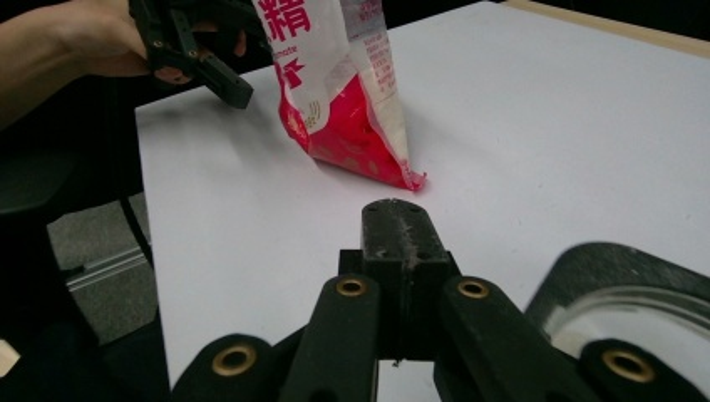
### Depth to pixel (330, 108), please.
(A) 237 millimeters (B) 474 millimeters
A

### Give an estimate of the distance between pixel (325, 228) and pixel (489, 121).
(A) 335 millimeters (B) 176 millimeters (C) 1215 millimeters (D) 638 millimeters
B

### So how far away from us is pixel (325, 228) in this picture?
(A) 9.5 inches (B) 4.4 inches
A

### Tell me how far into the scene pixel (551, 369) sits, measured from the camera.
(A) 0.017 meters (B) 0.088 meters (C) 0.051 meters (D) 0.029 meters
C

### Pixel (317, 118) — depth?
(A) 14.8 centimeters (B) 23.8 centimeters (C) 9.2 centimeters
B

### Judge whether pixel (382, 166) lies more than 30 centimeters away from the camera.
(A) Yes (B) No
B

